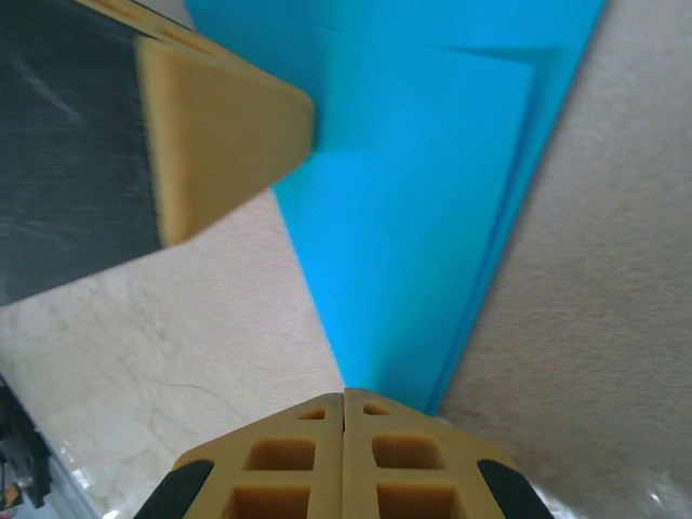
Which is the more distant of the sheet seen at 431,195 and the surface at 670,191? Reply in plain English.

I'd go with the sheet seen at 431,195.

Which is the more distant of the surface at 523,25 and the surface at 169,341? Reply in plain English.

I'd go with the surface at 169,341.

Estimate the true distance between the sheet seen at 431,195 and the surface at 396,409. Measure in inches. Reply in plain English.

Looks like 1.7 inches.

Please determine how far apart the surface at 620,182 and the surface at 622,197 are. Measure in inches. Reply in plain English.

They're about 0.1 inches apart.

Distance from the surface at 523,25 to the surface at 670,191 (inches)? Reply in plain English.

Straight line: 1.4 inches.

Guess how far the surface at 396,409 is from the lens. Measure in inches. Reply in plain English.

The surface at 396,409 sits about 3.2 inches away.

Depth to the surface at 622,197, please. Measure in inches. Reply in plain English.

It's 2.6 inches away.

